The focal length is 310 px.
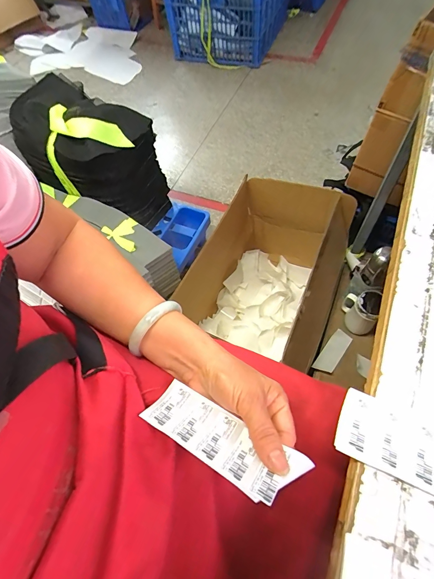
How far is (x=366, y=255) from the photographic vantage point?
1.012 metres

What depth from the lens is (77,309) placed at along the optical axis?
1.111 ft

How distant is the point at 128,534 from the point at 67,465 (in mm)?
69

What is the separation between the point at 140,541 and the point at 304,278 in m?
1.084

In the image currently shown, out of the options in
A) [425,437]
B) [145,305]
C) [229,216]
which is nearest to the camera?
[425,437]

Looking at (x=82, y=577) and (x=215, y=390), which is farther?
(x=215, y=390)

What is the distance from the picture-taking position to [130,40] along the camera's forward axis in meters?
2.050

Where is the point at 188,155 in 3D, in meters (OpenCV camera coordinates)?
(-0.146, -0.693, 1.617)

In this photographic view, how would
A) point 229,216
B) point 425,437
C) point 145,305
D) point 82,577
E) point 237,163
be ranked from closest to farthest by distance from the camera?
point 82,577
point 425,437
point 145,305
point 229,216
point 237,163

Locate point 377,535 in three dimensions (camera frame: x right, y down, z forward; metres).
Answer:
(0.118, 0.180, 0.229)

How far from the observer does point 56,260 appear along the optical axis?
13.19 inches

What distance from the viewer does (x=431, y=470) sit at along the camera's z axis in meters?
0.243

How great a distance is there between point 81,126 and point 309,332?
98.4 cm

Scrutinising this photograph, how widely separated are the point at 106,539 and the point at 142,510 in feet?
0.103

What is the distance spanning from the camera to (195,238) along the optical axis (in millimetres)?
1183

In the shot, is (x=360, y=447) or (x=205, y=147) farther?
(x=205, y=147)

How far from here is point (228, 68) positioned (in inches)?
75.06

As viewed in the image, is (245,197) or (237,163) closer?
(245,197)

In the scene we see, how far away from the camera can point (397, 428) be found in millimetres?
261

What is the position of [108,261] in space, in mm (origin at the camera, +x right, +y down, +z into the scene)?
(-118, -30, 340)

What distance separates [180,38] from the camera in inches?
74.02

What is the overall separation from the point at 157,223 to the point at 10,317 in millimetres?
1037

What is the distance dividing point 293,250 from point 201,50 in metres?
1.532
